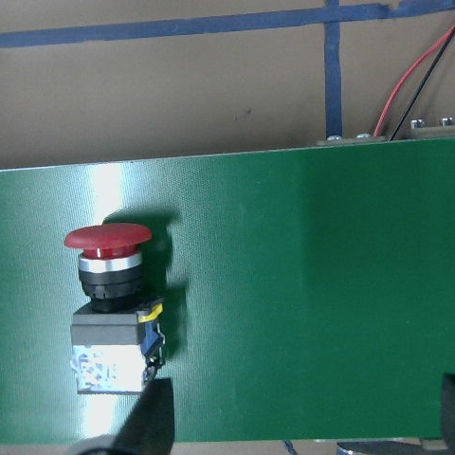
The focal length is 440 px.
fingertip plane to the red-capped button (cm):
5.6
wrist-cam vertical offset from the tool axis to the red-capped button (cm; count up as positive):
4.5
